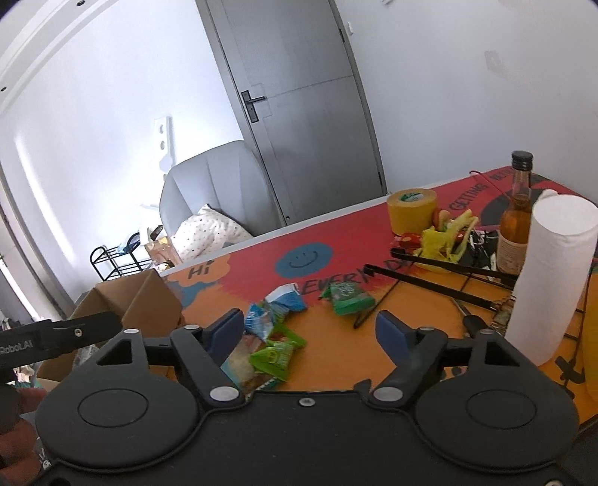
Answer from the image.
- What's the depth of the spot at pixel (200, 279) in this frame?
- 0.492 m.
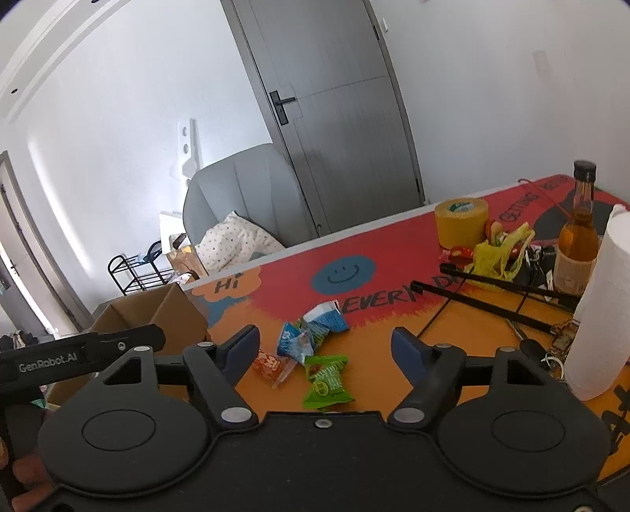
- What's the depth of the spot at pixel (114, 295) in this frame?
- 2.337 m.
